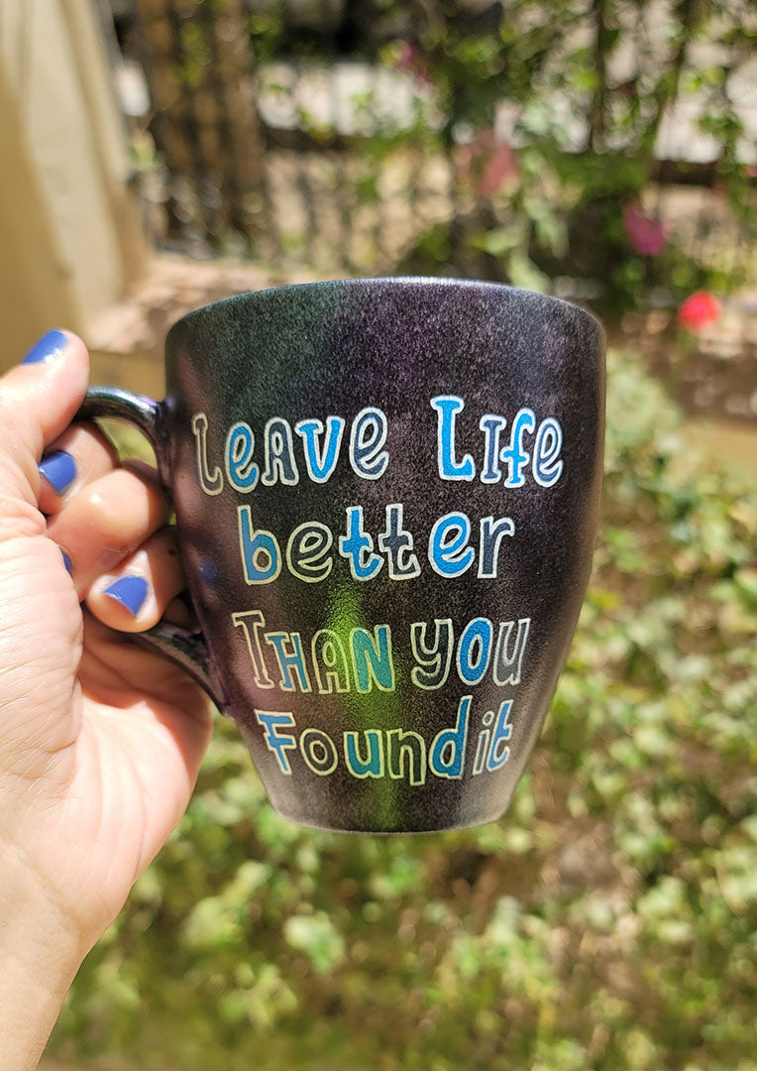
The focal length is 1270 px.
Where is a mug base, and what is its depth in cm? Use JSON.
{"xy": [395, 830], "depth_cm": 26.5}
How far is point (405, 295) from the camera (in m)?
0.232
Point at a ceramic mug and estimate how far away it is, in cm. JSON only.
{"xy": [381, 532], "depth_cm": 23.6}
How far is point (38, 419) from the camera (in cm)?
26.9
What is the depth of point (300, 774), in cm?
26.4
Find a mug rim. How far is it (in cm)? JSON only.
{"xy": [390, 285], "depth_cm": 23.1}
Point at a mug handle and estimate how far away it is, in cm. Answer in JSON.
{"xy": [158, 438], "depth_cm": 26.7}
